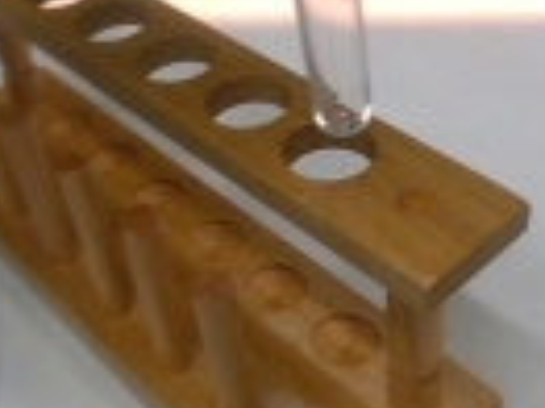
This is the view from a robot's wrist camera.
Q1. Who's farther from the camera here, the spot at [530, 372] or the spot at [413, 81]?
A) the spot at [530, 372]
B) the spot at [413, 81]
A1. B)

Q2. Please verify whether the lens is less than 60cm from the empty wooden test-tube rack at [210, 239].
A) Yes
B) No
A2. A)

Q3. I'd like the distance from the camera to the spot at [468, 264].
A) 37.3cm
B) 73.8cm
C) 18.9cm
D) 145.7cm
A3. C)

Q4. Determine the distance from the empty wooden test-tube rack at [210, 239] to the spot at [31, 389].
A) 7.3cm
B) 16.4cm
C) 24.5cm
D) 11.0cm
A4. A)

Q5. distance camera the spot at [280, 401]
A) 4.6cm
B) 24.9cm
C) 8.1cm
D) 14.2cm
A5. B)

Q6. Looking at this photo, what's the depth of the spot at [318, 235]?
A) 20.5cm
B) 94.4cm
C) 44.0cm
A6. A)

